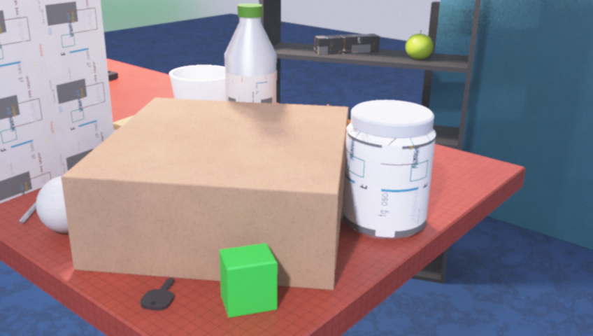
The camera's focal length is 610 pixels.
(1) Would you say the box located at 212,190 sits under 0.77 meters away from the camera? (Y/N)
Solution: Y
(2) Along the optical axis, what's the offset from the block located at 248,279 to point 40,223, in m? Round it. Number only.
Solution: 0.15
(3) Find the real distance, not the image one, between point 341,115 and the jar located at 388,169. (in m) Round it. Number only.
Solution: 0.13
